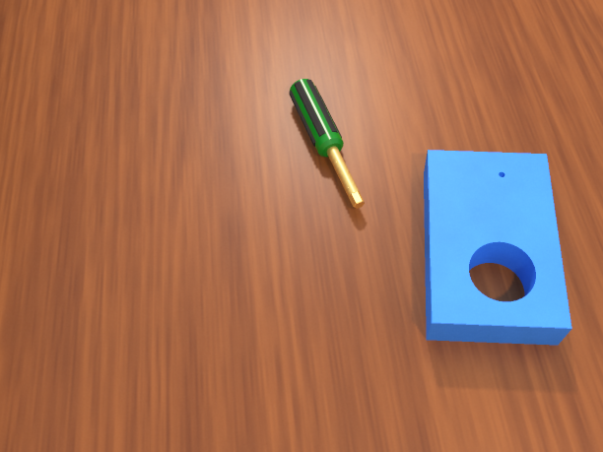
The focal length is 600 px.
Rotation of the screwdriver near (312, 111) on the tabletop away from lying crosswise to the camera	70 degrees
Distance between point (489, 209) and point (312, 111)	16.8 centimetres
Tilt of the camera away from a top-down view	31 degrees
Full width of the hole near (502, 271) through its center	4.6 centimetres
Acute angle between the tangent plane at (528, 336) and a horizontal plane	90 degrees
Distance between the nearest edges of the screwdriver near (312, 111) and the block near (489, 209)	4.7 centimetres
